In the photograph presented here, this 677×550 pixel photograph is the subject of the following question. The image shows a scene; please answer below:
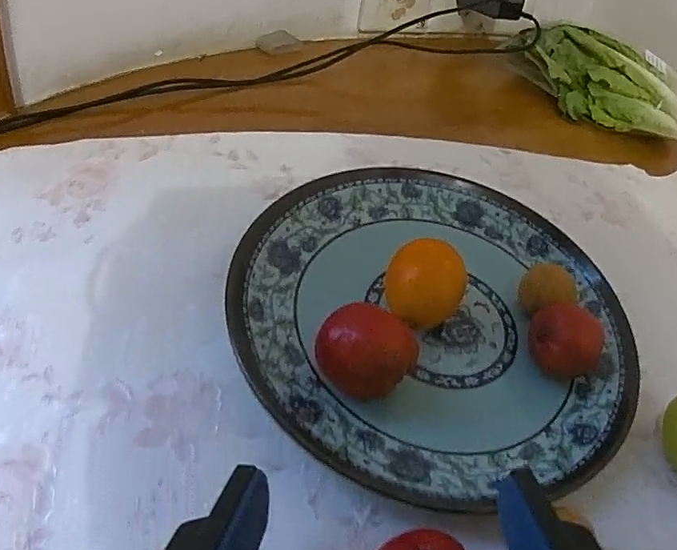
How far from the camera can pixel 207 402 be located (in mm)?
168

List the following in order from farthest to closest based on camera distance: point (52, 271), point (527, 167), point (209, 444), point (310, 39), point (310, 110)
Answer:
point (310, 39) → point (310, 110) → point (527, 167) → point (52, 271) → point (209, 444)

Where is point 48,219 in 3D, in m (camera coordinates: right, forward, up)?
(-0.154, 0.228, 0.035)

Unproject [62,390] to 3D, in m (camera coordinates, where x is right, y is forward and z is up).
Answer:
(-0.106, 0.162, -0.039)

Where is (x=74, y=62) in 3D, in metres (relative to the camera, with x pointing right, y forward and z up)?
(-0.219, 0.339, 0.184)

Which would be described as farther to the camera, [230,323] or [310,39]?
[310,39]

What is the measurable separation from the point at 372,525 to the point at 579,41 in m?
0.49

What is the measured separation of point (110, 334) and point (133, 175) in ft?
0.38

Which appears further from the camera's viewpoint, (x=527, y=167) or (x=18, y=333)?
(x=527, y=167)

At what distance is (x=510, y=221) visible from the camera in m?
0.25

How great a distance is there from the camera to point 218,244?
0.23 metres

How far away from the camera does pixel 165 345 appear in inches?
7.21

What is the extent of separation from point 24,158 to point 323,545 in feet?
0.96

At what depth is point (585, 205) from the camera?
0.30m

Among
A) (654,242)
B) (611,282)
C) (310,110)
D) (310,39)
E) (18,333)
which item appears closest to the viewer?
(18,333)

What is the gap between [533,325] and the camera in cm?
18.9

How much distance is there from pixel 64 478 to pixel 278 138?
235mm

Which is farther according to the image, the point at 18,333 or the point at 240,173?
the point at 240,173

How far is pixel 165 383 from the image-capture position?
171 millimetres

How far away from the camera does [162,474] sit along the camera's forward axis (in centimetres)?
14.7

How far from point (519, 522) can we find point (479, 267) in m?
0.15

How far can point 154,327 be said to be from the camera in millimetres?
188

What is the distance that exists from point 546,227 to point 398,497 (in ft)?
0.55
